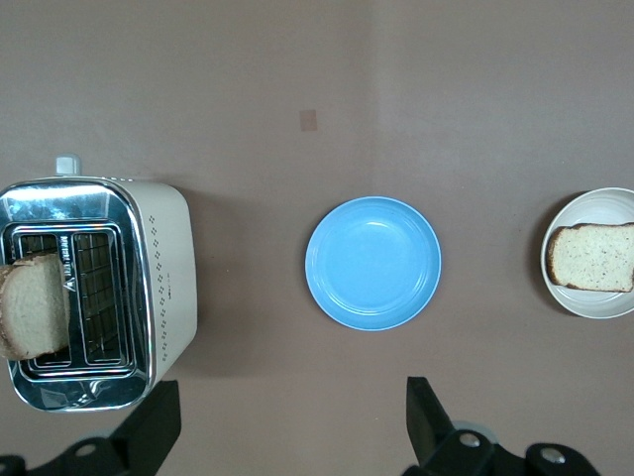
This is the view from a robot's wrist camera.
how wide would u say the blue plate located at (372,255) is 19.8 centimetres
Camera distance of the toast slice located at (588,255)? 57.1 centimetres
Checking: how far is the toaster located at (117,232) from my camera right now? 38.6 centimetres
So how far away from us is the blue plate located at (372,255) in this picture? 57.2 centimetres
